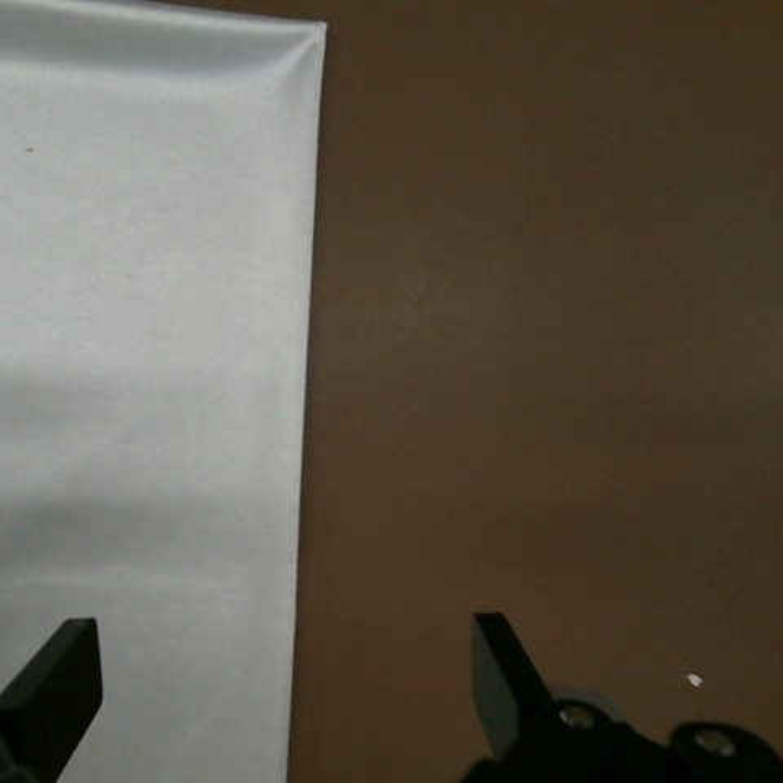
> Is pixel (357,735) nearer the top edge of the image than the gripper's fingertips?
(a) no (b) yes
(a) no
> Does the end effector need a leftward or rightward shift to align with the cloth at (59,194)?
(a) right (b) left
(b) left
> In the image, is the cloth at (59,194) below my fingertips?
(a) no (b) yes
(a) no
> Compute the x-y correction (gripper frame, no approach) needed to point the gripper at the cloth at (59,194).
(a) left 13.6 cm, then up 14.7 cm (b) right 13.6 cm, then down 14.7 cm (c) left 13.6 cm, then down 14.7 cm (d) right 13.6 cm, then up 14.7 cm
(a) left 13.6 cm, then up 14.7 cm
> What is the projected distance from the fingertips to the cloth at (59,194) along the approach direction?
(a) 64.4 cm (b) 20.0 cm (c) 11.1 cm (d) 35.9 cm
(b) 20.0 cm
